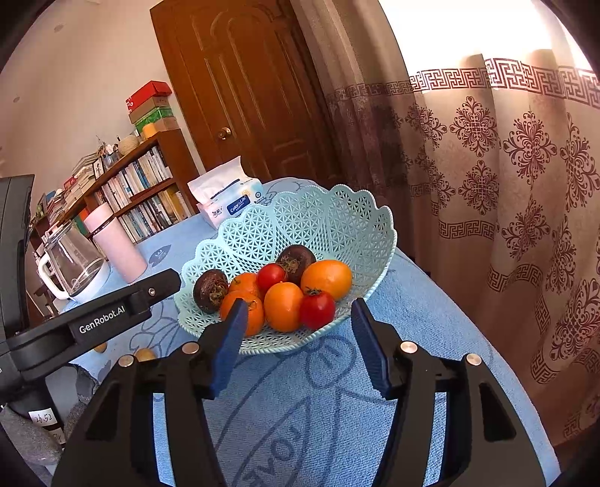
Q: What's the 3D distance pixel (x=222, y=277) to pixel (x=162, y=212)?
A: I'd say 1.276 m.
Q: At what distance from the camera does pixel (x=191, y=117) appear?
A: That's 1.074 m.
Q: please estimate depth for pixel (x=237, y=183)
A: Maybe 0.439 m.
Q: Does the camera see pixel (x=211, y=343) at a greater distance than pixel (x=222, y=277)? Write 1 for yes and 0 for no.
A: 0
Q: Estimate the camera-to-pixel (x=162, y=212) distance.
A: The depth is 1.203 m.
